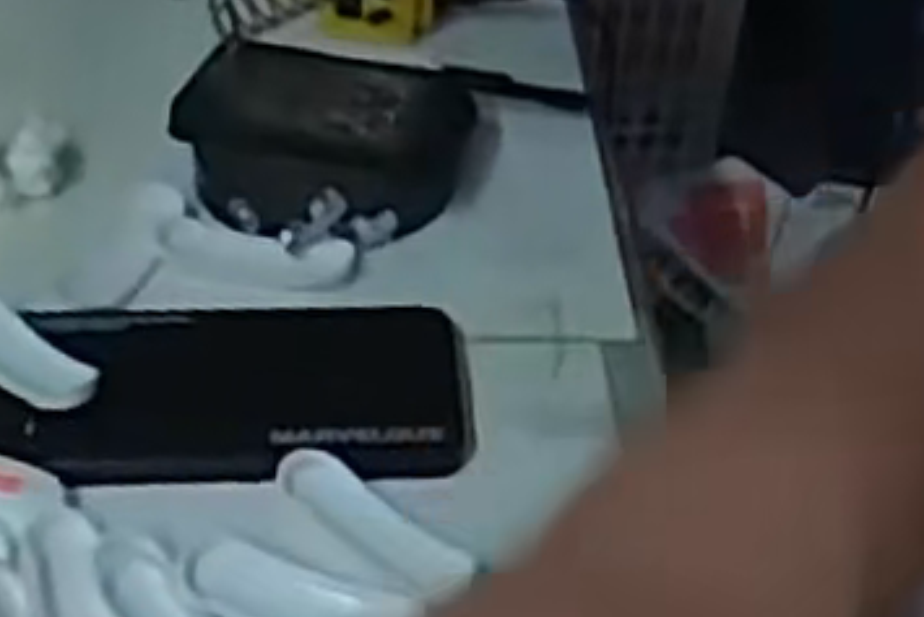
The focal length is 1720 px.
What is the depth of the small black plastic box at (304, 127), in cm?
65.6
